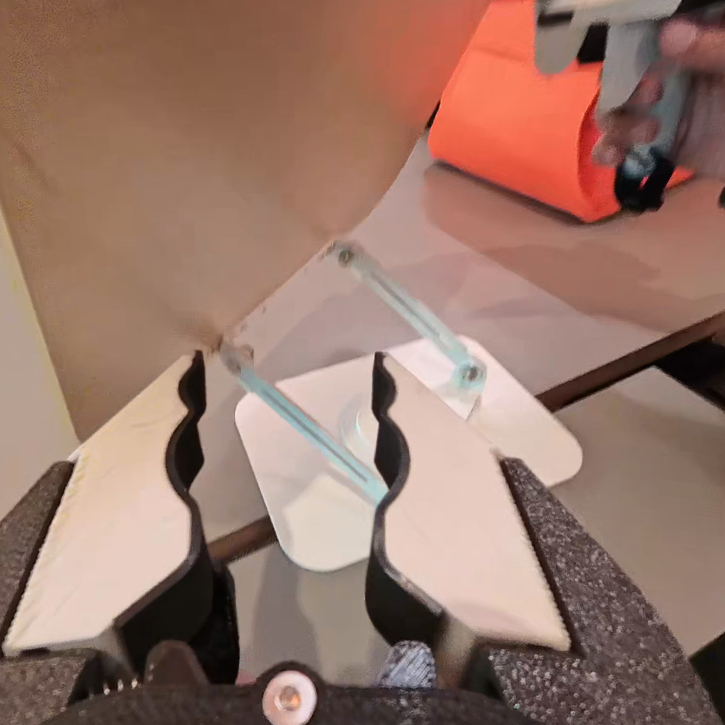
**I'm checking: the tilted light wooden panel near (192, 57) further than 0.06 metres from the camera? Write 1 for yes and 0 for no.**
1

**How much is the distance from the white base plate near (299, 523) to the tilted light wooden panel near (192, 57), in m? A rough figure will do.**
0.26 metres

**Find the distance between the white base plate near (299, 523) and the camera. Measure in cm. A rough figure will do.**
29 centimetres

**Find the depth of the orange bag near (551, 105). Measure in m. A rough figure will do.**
0.57 metres

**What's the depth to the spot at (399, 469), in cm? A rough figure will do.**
9 centimetres

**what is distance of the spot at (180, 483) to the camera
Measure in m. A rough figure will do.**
0.08 metres

